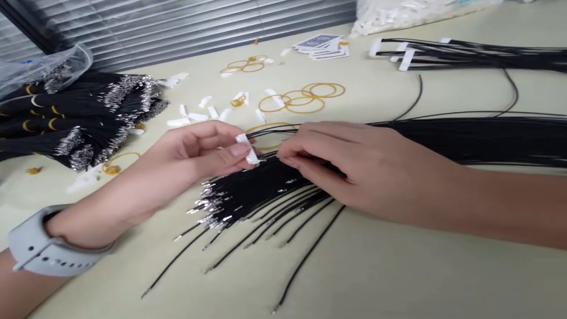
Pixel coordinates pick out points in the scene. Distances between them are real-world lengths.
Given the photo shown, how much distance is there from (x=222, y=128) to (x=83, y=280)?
176 millimetres

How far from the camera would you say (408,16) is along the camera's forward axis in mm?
372

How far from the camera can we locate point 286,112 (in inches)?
10.61

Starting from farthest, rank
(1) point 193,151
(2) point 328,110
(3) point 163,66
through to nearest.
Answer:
(3) point 163,66, (2) point 328,110, (1) point 193,151

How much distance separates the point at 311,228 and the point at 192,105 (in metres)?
0.26

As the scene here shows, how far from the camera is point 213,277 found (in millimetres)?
159

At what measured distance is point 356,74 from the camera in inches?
12.43

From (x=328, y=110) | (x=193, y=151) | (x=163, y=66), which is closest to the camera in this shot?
(x=193, y=151)

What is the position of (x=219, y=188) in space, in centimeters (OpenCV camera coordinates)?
(-5.6, 3.3, 20.0)

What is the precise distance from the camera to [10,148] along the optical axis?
8.94 inches

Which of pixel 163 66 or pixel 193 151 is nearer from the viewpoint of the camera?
pixel 193 151

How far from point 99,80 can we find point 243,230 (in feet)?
1.09

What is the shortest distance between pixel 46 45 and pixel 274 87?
610 millimetres

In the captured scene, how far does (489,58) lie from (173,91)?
424 millimetres

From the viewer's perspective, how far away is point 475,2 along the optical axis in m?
0.37

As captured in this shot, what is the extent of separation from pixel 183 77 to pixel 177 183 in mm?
353

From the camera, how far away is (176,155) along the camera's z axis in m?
0.15

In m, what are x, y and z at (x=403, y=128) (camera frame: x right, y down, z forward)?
(0.104, -0.040, 0.229)

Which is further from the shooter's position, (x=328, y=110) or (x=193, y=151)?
(x=328, y=110)

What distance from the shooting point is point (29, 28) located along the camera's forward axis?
0.34 m

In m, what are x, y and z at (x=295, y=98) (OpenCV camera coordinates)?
(0.016, -0.104, 0.288)

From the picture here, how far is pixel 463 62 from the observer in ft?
0.98
